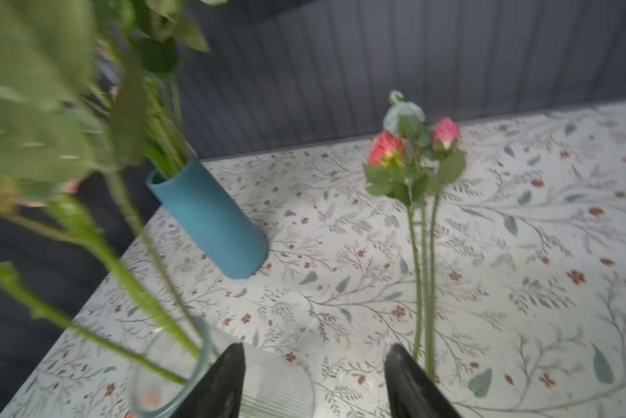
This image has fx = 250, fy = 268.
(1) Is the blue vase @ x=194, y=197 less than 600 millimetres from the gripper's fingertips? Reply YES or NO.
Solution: YES
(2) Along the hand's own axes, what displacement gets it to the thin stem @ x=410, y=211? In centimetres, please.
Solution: 16.9 centimetres right, then 9.9 centimetres down, then 32.2 centimetres forward
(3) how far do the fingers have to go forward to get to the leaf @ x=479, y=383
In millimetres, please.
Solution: Around 98 millimetres
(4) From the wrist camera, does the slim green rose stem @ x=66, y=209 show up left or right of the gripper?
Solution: Left
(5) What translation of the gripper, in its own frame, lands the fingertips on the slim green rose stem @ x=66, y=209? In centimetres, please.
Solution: 12.4 centimetres left, then 3.4 centimetres up, then 5.2 centimetres forward
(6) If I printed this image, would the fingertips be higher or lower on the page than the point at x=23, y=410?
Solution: Higher
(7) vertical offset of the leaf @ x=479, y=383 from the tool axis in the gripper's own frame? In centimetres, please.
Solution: 18.3 centimetres down
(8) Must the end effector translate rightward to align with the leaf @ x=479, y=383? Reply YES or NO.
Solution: YES
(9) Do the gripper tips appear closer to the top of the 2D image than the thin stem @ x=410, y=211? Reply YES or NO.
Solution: NO
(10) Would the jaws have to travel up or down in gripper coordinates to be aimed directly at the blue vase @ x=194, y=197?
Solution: Down
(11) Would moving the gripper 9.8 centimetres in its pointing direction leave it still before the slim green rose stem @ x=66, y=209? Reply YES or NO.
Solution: NO
